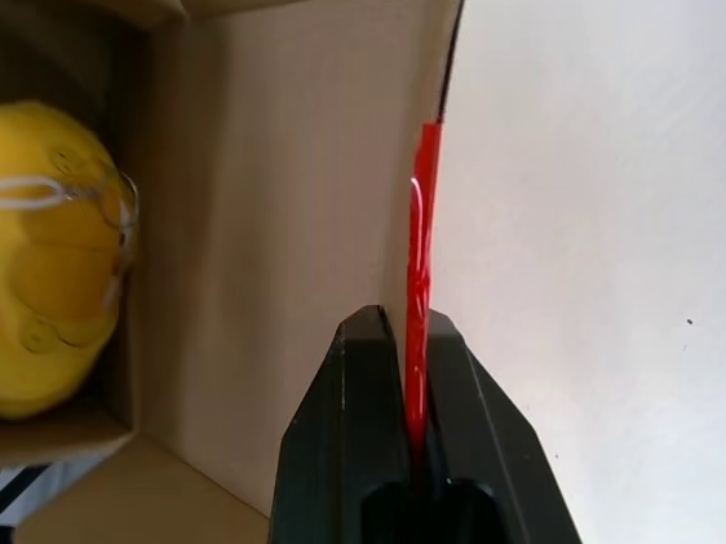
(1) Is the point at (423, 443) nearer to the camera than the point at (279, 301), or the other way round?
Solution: point at (423, 443)
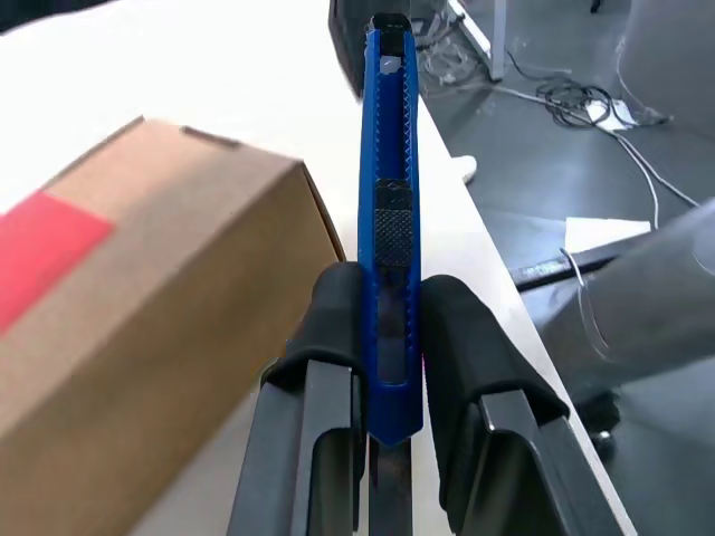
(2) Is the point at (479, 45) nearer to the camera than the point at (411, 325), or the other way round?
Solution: point at (411, 325)
